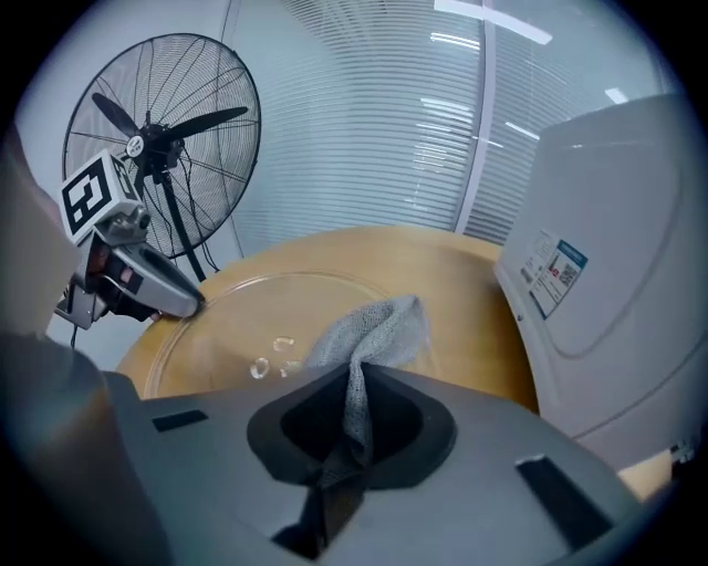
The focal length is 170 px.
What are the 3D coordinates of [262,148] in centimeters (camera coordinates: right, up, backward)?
(-38.9, 56.1, -53.7)

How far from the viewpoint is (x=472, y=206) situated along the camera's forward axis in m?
0.46

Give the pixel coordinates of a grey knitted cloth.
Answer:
[377,323]

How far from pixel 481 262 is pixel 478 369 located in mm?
272

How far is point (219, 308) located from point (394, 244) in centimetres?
31.2

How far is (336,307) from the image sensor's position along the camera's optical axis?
7.01 inches

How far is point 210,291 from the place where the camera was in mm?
183

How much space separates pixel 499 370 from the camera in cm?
12.1

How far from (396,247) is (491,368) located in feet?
0.84

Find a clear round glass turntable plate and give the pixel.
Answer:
(215,332)

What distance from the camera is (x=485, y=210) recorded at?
451 mm

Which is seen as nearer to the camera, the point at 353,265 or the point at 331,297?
the point at 331,297

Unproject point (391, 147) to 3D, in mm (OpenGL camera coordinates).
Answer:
(114, 434, -447)

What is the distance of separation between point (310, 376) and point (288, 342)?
0.211 feet

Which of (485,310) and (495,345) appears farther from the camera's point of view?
(485,310)

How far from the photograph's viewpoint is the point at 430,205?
1.700 ft

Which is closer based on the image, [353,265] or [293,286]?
[293,286]

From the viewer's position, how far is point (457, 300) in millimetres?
206

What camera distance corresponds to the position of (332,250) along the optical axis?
0.29m
